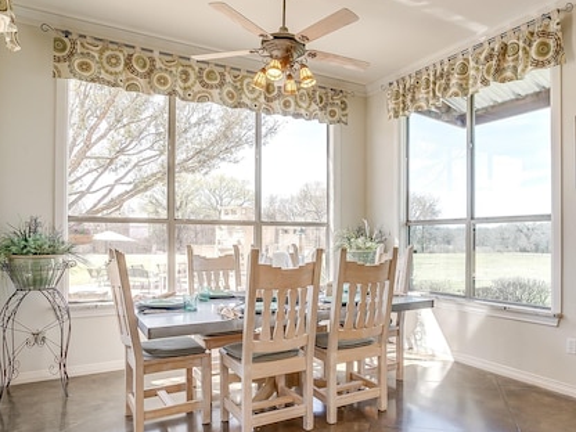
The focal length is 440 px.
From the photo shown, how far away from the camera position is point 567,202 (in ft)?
10.6

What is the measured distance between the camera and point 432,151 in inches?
185

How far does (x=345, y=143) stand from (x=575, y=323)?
324cm

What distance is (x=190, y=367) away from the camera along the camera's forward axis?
2.90 metres

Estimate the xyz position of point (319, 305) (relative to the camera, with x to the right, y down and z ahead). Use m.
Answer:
(0.22, 0.61, 2.98)

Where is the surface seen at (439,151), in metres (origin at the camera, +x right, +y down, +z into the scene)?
(1.62, -0.69, 4.62)

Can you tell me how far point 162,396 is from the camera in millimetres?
3015

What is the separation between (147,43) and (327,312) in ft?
10.2

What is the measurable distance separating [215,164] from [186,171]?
12.4 inches

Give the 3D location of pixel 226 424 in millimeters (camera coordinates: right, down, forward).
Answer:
(-390, 1344, 2848)

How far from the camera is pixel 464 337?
159 inches

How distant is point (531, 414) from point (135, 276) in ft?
11.6

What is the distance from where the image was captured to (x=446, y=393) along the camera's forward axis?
3.22m

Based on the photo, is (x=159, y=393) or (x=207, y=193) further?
(x=207, y=193)

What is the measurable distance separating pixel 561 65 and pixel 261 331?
9.90ft

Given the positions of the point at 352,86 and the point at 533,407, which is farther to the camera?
the point at 352,86

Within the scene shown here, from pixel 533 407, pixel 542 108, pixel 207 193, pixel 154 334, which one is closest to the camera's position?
pixel 154 334

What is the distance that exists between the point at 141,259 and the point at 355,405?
8.02 feet

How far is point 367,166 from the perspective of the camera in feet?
18.1

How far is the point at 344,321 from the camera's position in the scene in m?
2.93

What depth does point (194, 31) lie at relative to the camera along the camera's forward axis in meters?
4.28

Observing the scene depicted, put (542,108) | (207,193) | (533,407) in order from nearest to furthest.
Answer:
(533,407) → (542,108) → (207,193)

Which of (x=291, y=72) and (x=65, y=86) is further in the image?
(x=65, y=86)
